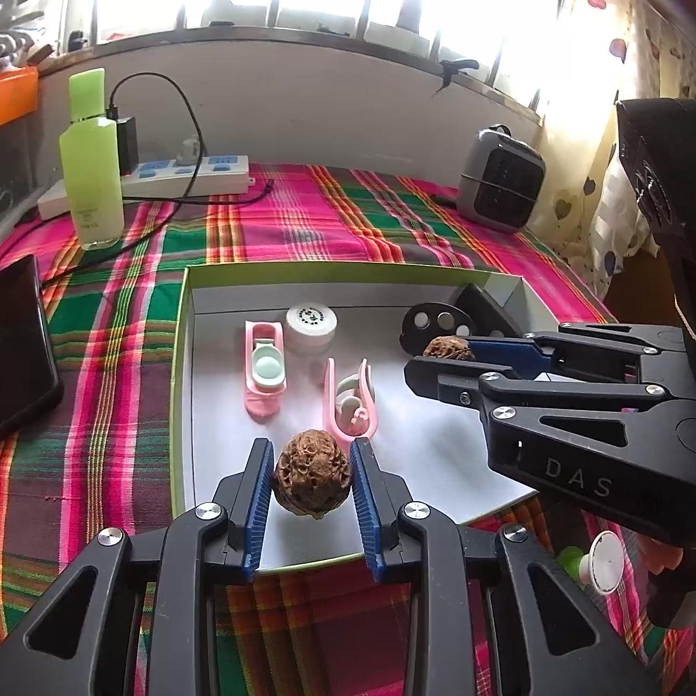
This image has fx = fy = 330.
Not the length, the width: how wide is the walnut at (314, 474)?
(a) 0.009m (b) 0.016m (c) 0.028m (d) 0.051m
c
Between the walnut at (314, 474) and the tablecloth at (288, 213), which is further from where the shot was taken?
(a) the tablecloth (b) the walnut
a
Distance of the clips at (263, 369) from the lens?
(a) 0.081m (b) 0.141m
b
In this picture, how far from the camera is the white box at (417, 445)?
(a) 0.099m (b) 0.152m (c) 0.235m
b
